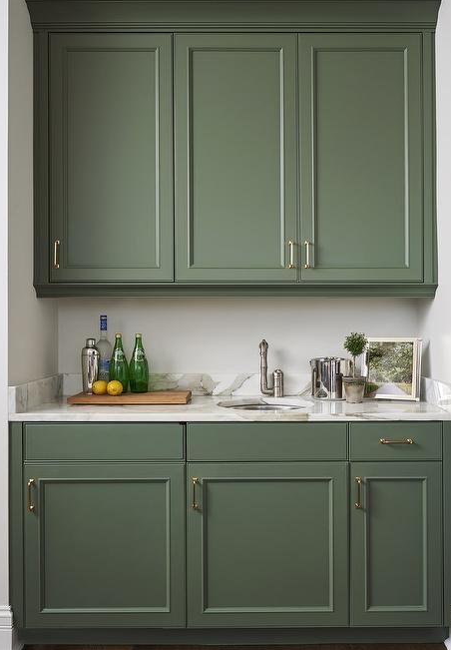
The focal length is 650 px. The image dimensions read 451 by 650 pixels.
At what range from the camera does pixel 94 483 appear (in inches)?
97.8

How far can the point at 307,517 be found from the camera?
247cm

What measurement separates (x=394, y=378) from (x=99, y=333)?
4.50 ft

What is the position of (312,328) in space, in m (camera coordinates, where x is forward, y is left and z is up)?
(3.08, -0.41, -0.02)

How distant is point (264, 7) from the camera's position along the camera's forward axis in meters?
2.68

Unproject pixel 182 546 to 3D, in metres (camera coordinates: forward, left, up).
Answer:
(2.47, 0.16, -0.83)

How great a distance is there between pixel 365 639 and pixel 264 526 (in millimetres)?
608

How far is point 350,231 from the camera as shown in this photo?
2.73 m

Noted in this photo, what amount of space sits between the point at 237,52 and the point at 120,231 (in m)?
0.89

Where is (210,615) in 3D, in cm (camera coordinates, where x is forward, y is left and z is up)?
(247, 6, -109)

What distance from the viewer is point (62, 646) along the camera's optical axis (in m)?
2.54

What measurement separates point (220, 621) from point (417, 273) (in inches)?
62.5

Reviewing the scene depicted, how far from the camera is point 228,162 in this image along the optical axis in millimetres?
2734

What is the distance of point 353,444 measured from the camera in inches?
96.9

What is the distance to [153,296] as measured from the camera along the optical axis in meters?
2.80

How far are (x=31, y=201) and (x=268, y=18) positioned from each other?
124 cm

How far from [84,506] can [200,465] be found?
1.53ft

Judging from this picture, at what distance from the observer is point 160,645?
2.55 metres
